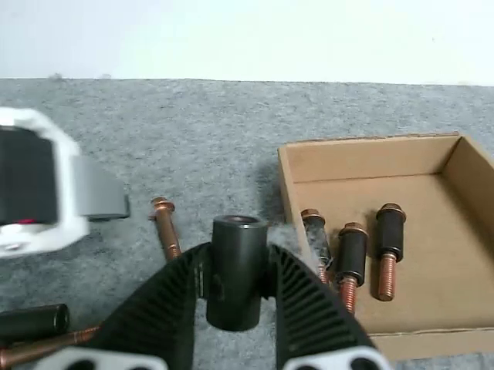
range the upright black sleeve @ x=235, y=274 to the cardboard box @ x=363, y=159 - 7.8 in
the upright black sleeve aperture needed - 0.7 in
real length of the upright black sleeve - 1.5 in
camera-nearest of the cardboard box and the upright black sleeve - The upright black sleeve
